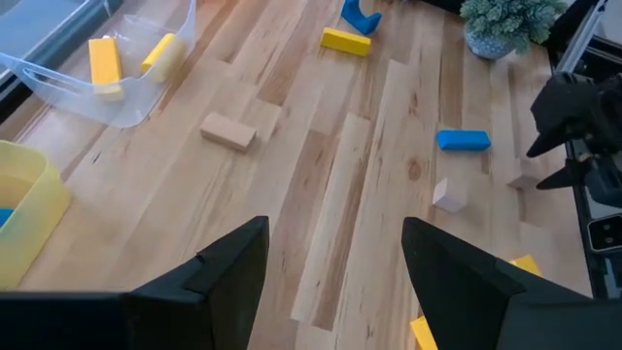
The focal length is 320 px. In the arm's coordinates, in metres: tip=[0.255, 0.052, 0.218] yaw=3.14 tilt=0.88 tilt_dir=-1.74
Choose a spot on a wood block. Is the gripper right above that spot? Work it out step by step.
Wood block: at (224, 130)
Where the gripper would land: (279, 312)
Error right in the picture: about -0.078 m
Error up in the picture: about 0.198 m
Picture right, in the arm's axes = (cos(yaw), sin(yaw)) = (cos(3.14), sin(3.14)) = (-1.000, 0.002)
Picture up, in the arm's axes = (-sin(yaw), cos(yaw)) = (-0.002, -1.000)
Move = error right * picture right + error up * picture up = -0.078 * (-1.000, 0.002) + 0.198 * (-0.002, -1.000) = (0.078, -0.198) m
Target = tip + move = (0.255, 0.052) + (0.078, -0.198) = (0.333, -0.146) m
Length of the move = sqrt(0.078^2 + (-0.198)^2) = 0.213 m
Lined up (within 0.02 m)? 0.213 >= 0.02, so no
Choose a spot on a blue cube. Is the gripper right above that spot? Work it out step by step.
Blue cube: at (457, 140)
Where the gripper would land: (279, 312)
Error right in the picture: about 0.241 m
Error up in the picture: about 0.228 m
Picture right, in the arm's axes = (cos(yaw), sin(yaw)) = (cos(3.14), sin(3.14)) = (-1.000, 0.002)
Picture up, in the arm's axes = (-sin(yaw), cos(yaw)) = (-0.002, -1.000)
Move = error right * picture right + error up * picture up = 0.241 * (-1.000, 0.002) + 0.228 * (-0.002, -1.000) = (-0.241, -0.228) m
Target = tip + move = (0.255, 0.052) + (-0.241, -0.228) = (0.014, -0.176) m
Length of the move = sqrt((-0.241)^2 + (-0.228)^2) = 0.332 m
Lined up (within 0.02 m)? 0.332 >= 0.02, so no
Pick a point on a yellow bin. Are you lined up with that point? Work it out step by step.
Yellow bin: at (35, 194)
Where the gripper would land: (279, 312)
Error right in the picture: about -0.213 m
Error up in the picture: about 0.079 m
Picture right, in the arm's axes = (cos(yaw), sin(yaw)) = (cos(3.14), sin(3.14)) = (-1.000, 0.002)
Picture up, in the arm's axes = (-sin(yaw), cos(yaw)) = (-0.002, -1.000)
Move = error right * picture right + error up * picture up = -0.213 * (-1.000, 0.002) + 0.079 * (-0.002, -1.000) = (0.213, -0.079) m
Target = tip + move = (0.255, 0.052) + (0.213, -0.079) = (0.468, -0.027) m
Length of the move = sqrt(0.213^2 + (-0.079)^2) = 0.227 m
Lined up (within 0.02 m)? 0.227 >= 0.02, so no
